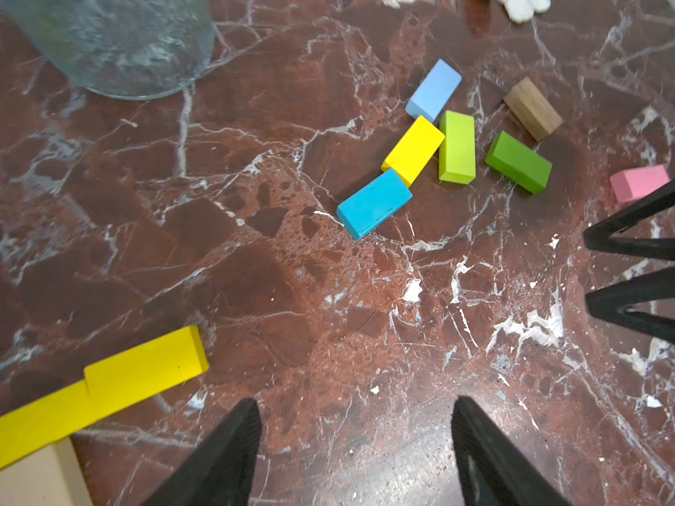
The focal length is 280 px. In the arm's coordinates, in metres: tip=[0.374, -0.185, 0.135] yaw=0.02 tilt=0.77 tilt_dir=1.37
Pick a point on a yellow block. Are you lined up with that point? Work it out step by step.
Yellow block: at (423, 138)
Where the gripper would land if lowered vertically: (322, 371)
Offset right in the picture: about 0.086 m
Offset up in the picture: about 0.185 m
Picture right, in the arm's axes = (cos(yaw), sin(yaw)) = (cos(0.02), sin(0.02)) = (1.000, 0.020)
Picture up, in the arm's axes = (-sin(yaw), cos(yaw)) = (-0.020, 1.000)
Move = offset right * picture right + offset up * picture up = 0.086 * (1.000, 0.020) + 0.185 * (-0.020, 1.000) = (0.082, 0.187) m
Target = tip + move = (0.374, -0.185) + (0.082, 0.187) = (0.456, 0.002) m
Length of the move = sqrt(0.082^2 + 0.187^2) = 0.204 m
Lined up (within 0.02 m)? 0.204 >= 0.02, so no
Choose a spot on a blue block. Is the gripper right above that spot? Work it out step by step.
Blue block: at (384, 195)
Where the gripper would land if lowered vertically: (322, 371)
Offset right in the picture: about 0.047 m
Offset up in the picture: about 0.129 m
Picture right, in the arm's axes = (cos(yaw), sin(yaw)) = (cos(0.02), sin(0.02)) = (1.000, 0.020)
Picture up, in the arm's axes = (-sin(yaw), cos(yaw)) = (-0.020, 1.000)
Move = offset right * picture right + offset up * picture up = 0.047 * (1.000, 0.020) + 0.129 * (-0.020, 1.000) = (0.044, 0.130) m
Target = tip + move = (0.374, -0.185) + (0.044, 0.130) = (0.418, -0.055) m
Length of the move = sqrt(0.044^2 + 0.130^2) = 0.137 m
Lined up (within 0.02 m)? 0.137 >= 0.02, so no
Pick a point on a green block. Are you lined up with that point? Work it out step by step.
Green block: at (511, 157)
Where the gripper would land if lowered vertically: (322, 371)
Offset right in the picture: about 0.176 m
Offset up in the picture: about 0.179 m
Picture right, in the arm's axes = (cos(yaw), sin(yaw)) = (cos(0.02), sin(0.02)) = (1.000, 0.020)
Picture up, in the arm's axes = (-sin(yaw), cos(yaw)) = (-0.020, 1.000)
Move = offset right * picture right + offset up * picture up = 0.176 * (1.000, 0.020) + 0.179 * (-0.020, 1.000) = (0.172, 0.183) m
Target = tip + move = (0.374, -0.185) + (0.172, 0.183) = (0.546, -0.002) m
Length of the move = sqrt(0.172^2 + 0.183^2) = 0.251 m
Lined up (within 0.02 m)? 0.251 >= 0.02, so no
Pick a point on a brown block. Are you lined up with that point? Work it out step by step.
Brown block: at (525, 99)
Where the gripper would land if lowered vertically: (322, 371)
Offset right in the picture: about 0.202 m
Offset up in the picture: about 0.244 m
Picture right, in the arm's axes = (cos(yaw), sin(yaw)) = (cos(0.02), sin(0.02)) = (1.000, 0.020)
Picture up, in the arm's axes = (-sin(yaw), cos(yaw)) = (-0.020, 1.000)
Move = offset right * picture right + offset up * picture up = 0.202 * (1.000, 0.020) + 0.244 * (-0.020, 1.000) = (0.197, 0.248) m
Target = tip + move = (0.374, -0.185) + (0.197, 0.248) = (0.571, 0.063) m
Length of the move = sqrt(0.197^2 + 0.248^2) = 0.317 m
Lined up (within 0.02 m)? 0.317 >= 0.02, so no
